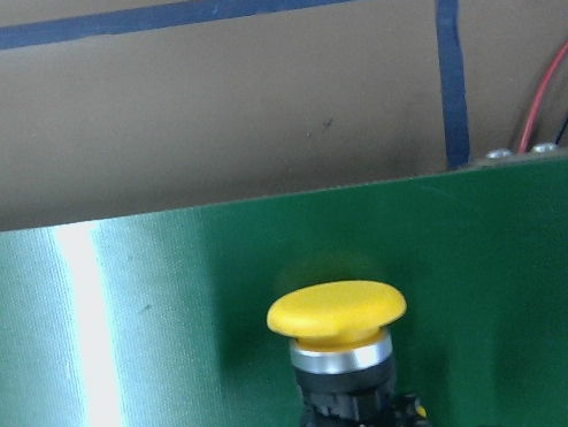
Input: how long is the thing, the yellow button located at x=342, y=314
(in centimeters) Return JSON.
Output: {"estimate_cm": 4.2}
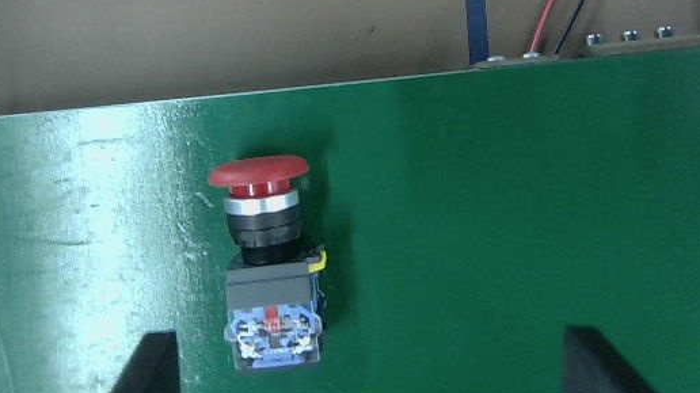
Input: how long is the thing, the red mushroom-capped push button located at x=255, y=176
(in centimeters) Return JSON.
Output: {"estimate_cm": 3.9}
